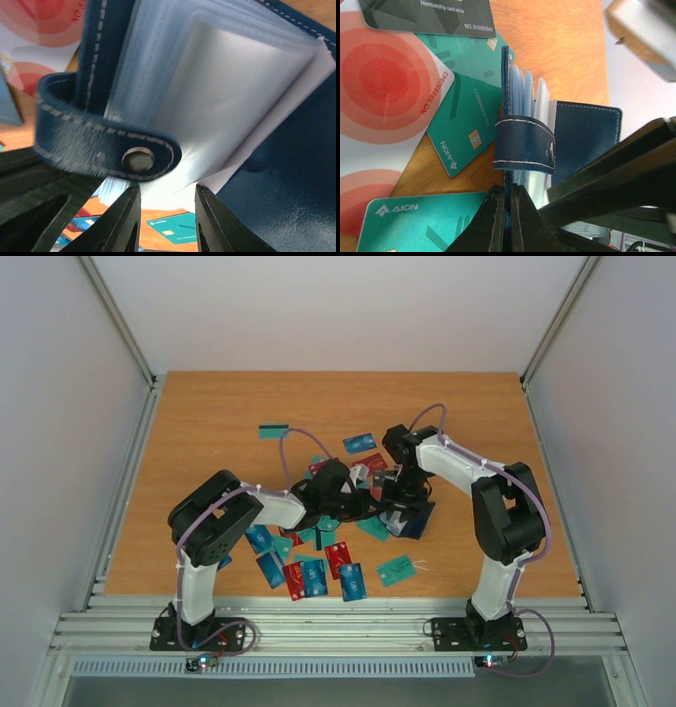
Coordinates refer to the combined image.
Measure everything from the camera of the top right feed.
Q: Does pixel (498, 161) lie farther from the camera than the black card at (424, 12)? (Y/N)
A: N
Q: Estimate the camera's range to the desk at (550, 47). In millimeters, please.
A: 222 millimeters
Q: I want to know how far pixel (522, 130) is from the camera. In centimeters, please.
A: 8.1 centimeters
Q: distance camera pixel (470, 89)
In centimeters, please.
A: 12.7 centimeters
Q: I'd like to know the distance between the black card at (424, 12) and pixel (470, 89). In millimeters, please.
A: 46 millimeters
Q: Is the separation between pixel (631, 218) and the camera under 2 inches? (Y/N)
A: N
